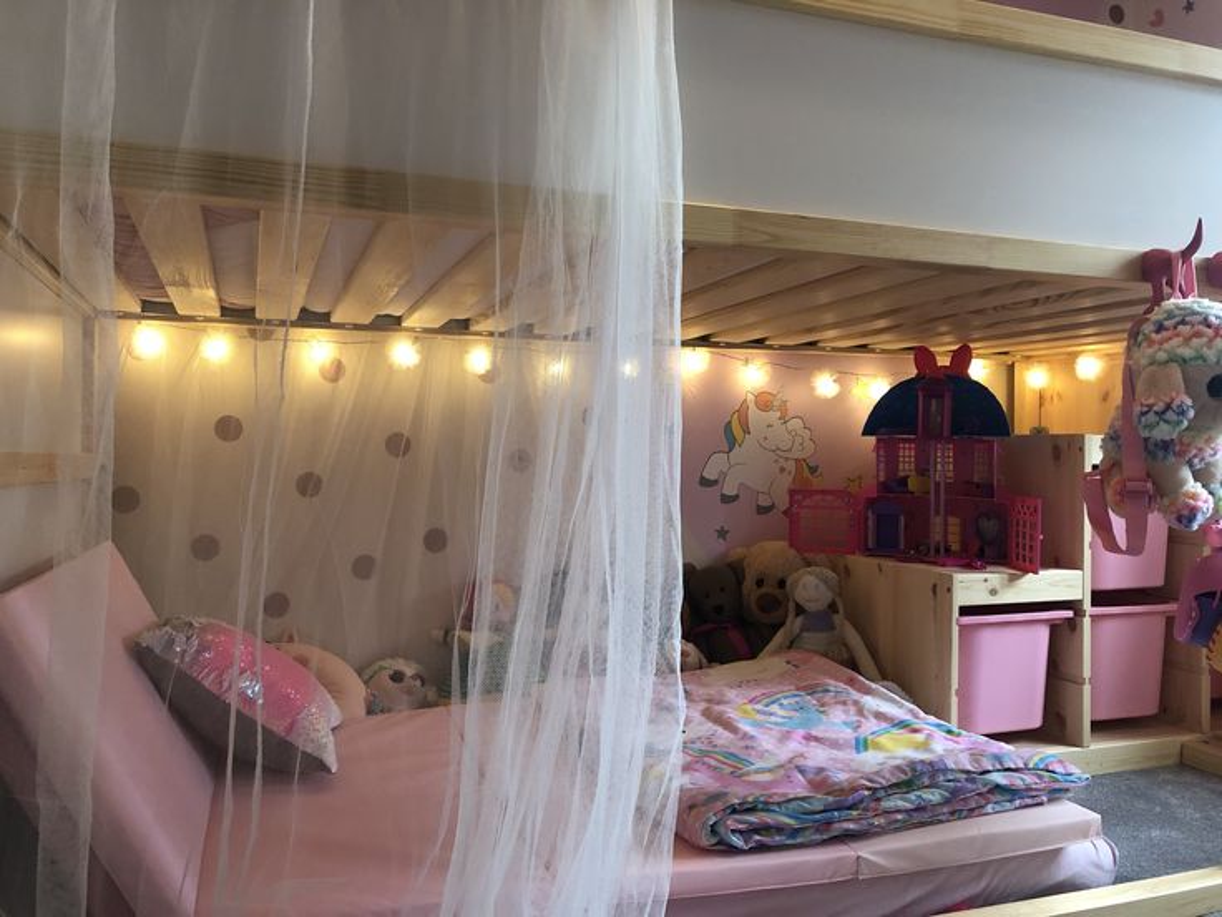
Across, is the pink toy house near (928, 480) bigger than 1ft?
Yes.
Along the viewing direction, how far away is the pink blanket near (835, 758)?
7.3ft or so.
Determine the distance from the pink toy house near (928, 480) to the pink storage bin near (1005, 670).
1.5ft or so.
